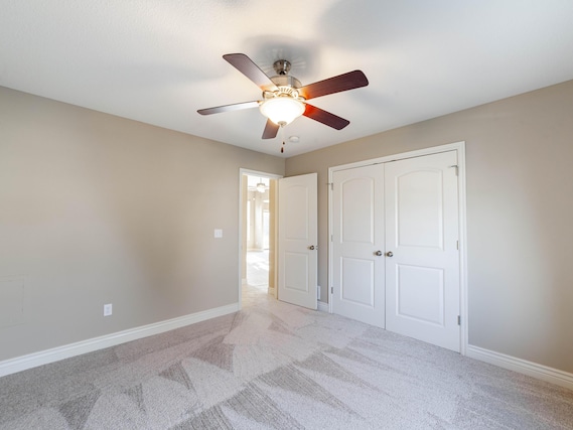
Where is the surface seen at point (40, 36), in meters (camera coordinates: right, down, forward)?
(-1.59, -1.15, 1.61)

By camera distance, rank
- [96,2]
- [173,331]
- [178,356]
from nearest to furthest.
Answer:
1. [96,2]
2. [178,356]
3. [173,331]

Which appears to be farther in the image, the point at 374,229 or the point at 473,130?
the point at 374,229

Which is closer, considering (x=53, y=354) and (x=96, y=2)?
(x=96, y=2)

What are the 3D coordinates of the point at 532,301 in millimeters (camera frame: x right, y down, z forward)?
(2131, 752, 2255)

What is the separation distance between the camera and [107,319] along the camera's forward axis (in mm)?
2664

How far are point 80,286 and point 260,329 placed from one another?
1.97 metres

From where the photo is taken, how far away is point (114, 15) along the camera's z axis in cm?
145

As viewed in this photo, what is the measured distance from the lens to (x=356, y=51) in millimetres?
1763

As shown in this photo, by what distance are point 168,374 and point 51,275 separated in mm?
1455

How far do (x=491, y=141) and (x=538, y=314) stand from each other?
1.60m

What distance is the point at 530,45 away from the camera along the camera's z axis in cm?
171

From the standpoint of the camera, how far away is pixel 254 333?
2.99 metres

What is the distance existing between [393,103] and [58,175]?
3318mm

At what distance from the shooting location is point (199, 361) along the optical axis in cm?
239

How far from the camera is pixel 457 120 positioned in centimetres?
270

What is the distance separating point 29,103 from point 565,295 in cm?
493

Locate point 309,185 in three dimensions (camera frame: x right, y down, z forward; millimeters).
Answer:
(358, -465, 4039)

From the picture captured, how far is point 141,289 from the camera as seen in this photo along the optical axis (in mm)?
2903

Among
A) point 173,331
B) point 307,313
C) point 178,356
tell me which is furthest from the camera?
point 307,313

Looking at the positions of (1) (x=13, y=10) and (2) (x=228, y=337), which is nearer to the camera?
(1) (x=13, y=10)

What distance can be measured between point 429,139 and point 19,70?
3.83 metres

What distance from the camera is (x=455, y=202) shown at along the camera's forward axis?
2.69 metres
